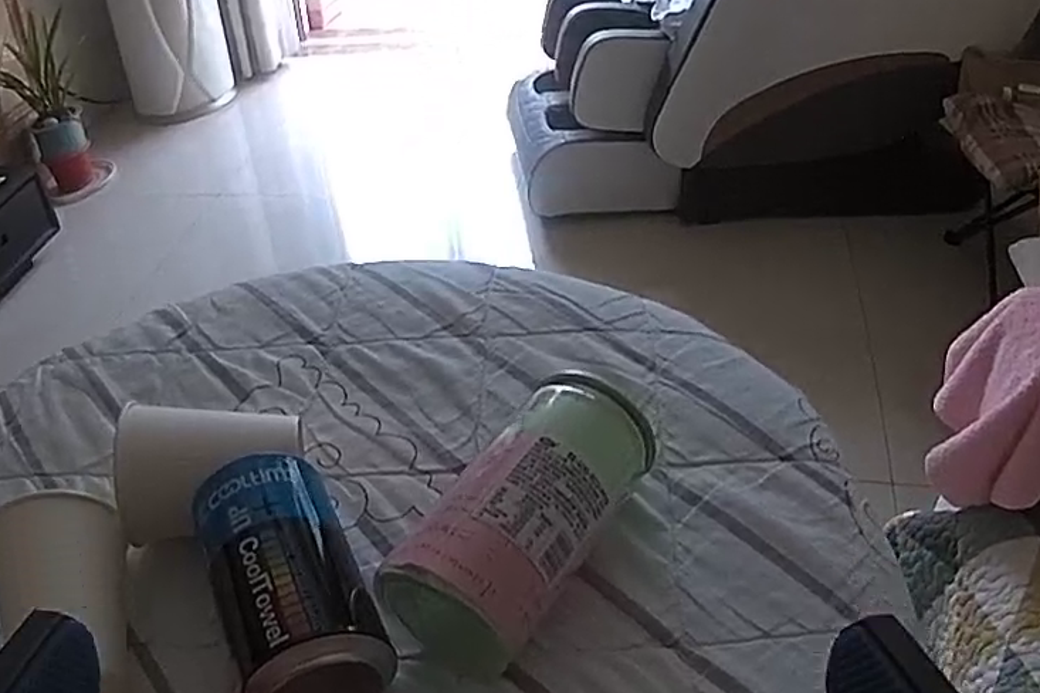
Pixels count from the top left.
If you stood facing the lens, would the white paper cup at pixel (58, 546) be on your right compared to the pink-green canister?
=> yes
Between the claim that the white paper cup is further left than the pink-green canister and the claim that the pink-green canister is further left than the white paper cup, which is correct, the second claim or the first claim?
=> the first claim
